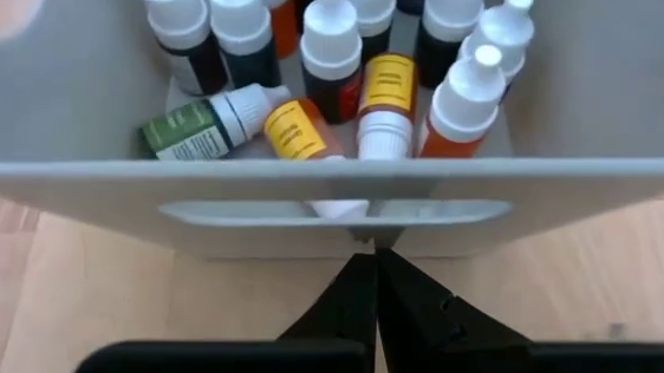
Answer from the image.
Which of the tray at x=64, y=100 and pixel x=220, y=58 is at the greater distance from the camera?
pixel x=220, y=58
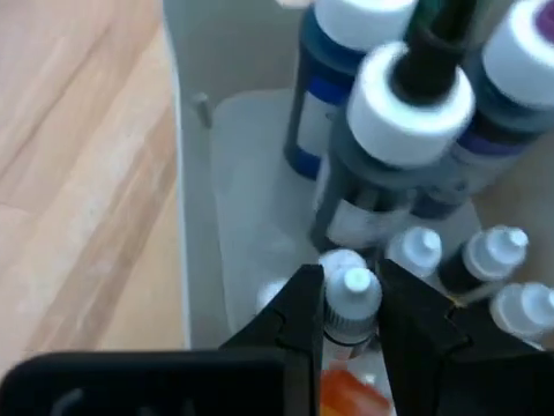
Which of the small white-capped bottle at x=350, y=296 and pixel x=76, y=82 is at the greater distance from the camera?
pixel x=76, y=82
